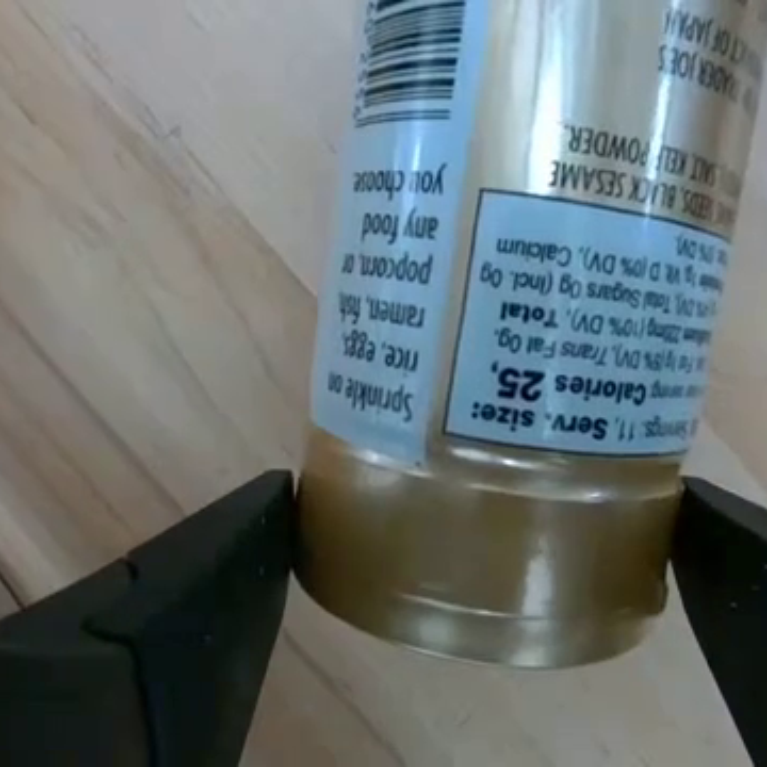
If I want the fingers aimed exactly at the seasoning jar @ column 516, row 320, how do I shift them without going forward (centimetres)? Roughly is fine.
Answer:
0 cm to the right; 3 cm up.
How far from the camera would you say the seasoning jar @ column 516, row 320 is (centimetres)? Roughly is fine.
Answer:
Around 8 cm.
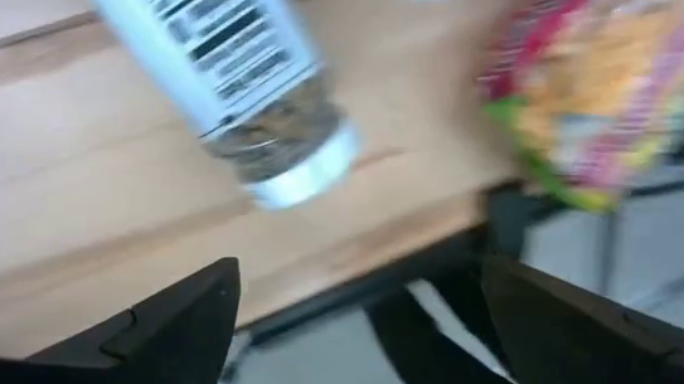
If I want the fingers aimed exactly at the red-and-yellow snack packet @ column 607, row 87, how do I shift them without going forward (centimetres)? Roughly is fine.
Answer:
9 cm to the right; 4 cm up.
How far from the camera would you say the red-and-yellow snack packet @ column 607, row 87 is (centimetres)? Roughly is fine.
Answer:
Around 15 cm.
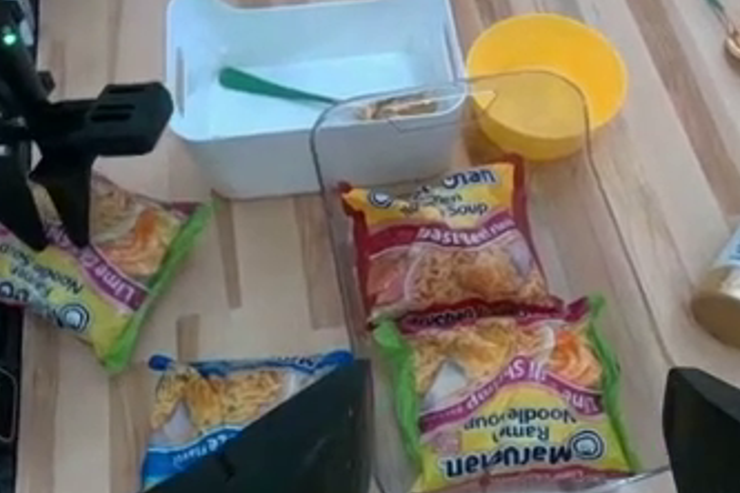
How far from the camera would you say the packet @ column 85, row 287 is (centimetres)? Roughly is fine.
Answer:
Around 45 cm.
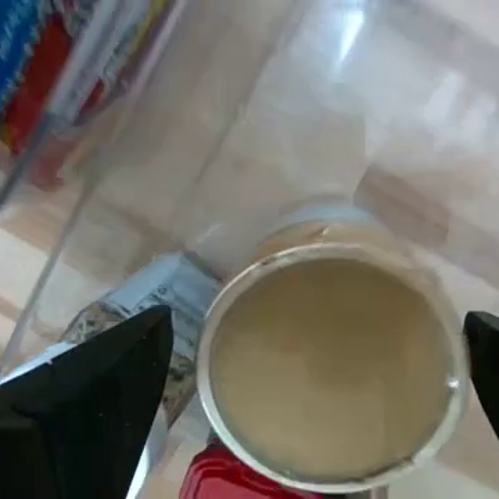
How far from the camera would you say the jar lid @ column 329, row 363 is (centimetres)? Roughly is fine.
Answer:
Around 10 cm.
